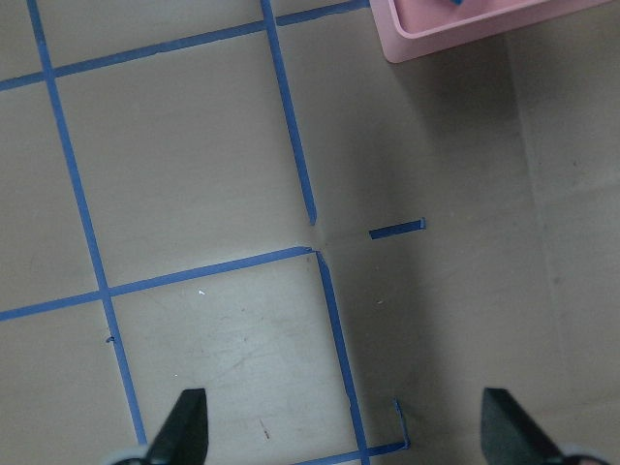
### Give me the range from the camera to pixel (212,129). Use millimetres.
479mm.

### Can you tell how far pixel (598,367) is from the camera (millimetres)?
496mm.

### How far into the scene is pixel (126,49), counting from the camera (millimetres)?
473mm.

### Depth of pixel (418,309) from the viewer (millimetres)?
492mm.

